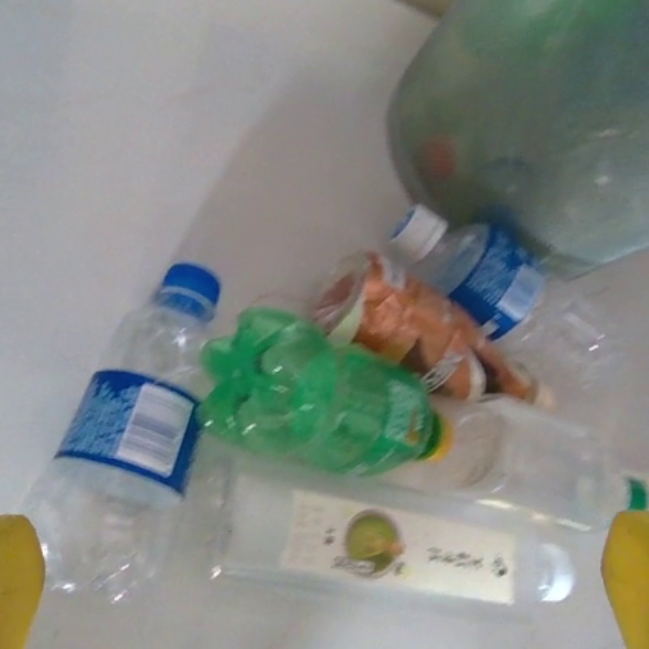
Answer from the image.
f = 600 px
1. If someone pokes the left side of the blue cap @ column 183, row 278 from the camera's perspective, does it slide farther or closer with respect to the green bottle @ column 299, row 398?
Closer.
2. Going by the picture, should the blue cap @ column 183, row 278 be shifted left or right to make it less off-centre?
Right.
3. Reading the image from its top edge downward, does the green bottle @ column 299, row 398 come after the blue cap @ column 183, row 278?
Yes.
